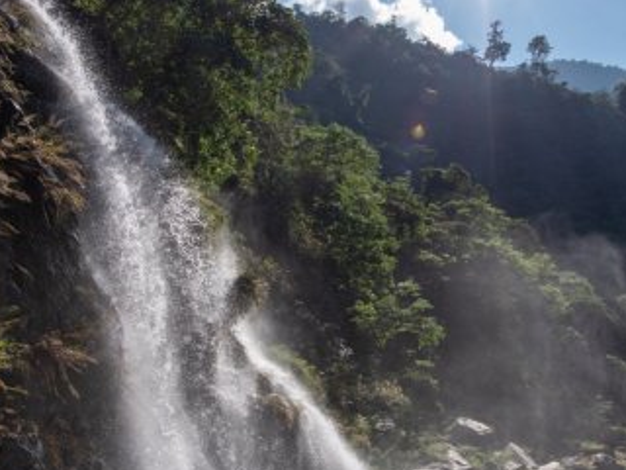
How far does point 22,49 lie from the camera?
49.3ft

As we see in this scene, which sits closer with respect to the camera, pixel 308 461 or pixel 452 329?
pixel 308 461

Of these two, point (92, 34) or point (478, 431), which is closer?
point (92, 34)

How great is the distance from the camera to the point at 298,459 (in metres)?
18.6

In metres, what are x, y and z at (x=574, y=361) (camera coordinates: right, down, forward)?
(16.10, 7.78, 46.44)

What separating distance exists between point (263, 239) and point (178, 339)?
18.3 meters

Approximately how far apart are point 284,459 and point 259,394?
69.5 inches

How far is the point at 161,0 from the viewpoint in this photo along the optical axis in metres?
23.8

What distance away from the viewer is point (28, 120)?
1314cm

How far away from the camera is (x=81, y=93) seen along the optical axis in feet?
56.3

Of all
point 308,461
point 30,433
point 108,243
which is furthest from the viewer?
point 308,461

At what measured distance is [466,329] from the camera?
4441cm

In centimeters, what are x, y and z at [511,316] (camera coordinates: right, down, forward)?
(1196, 489, 4574)

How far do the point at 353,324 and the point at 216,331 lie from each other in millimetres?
15777

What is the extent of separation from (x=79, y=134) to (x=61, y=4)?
8.66 meters

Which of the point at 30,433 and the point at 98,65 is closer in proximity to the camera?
the point at 30,433

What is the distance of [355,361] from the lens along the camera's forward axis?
103 ft

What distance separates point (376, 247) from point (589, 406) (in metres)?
17.1

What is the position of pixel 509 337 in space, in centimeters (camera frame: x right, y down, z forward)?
(1154, 603, 4455)

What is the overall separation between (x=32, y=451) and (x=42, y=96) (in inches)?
288

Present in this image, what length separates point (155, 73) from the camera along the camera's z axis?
74.7ft

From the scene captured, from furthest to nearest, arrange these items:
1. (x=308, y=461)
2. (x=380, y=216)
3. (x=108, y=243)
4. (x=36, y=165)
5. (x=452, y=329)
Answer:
(x=452, y=329), (x=380, y=216), (x=308, y=461), (x=108, y=243), (x=36, y=165)

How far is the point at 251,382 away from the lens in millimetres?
19209
